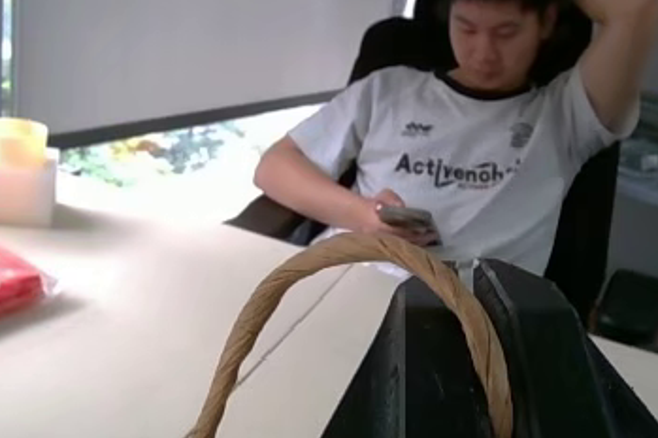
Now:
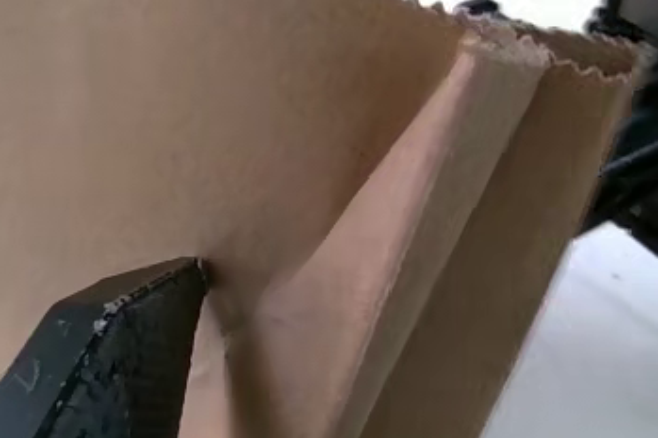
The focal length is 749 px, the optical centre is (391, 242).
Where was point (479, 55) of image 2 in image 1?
moved
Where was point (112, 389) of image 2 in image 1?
on the gripper
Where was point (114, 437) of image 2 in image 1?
on the gripper
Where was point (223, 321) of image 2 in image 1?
out of view
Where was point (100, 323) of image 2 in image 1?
on the gripper
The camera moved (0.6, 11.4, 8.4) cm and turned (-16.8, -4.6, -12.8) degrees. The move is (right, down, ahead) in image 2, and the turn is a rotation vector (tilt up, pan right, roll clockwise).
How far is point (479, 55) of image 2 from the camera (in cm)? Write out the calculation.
In image 1: it moved, so can't triangulate
Depth ~ 6.9 cm
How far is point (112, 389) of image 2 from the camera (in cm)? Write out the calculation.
In image 1: it moves with the camera, so can't triangulate
Depth ~ 6.9 cm
